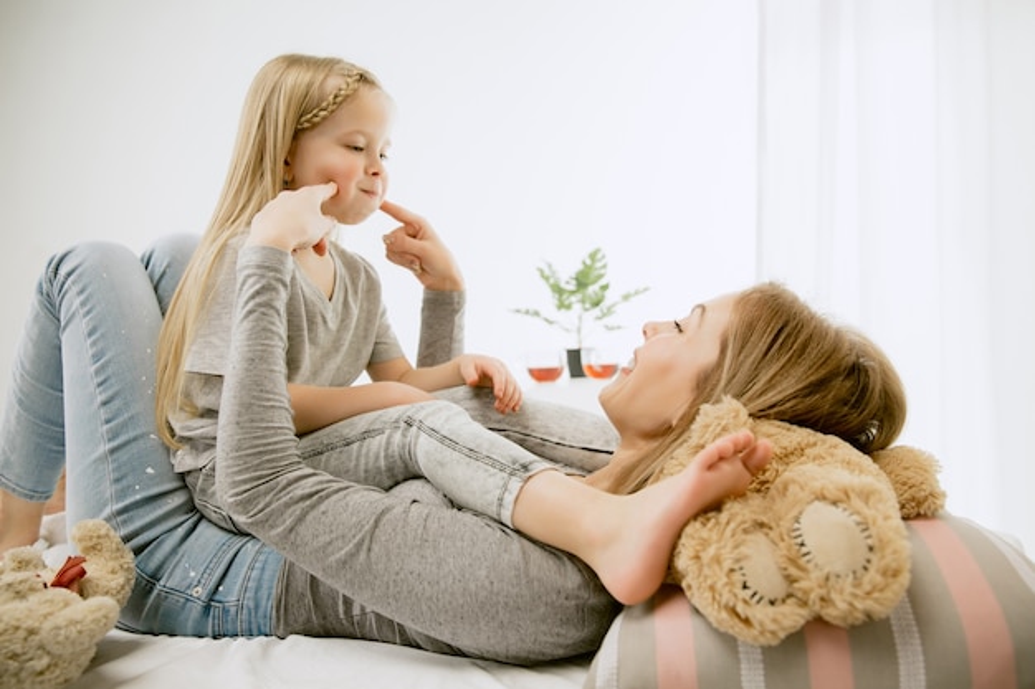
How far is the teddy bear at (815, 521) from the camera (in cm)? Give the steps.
Endpoints: (651, 477), (937, 477)
True size ≈ 24.2 cm
Size in the image = 937 − 651 = 286 px
Focal length ≈ 790 px
Distance = focal length × true size / size in the image = 790 × 24.2 / 286 = 66.8 cm
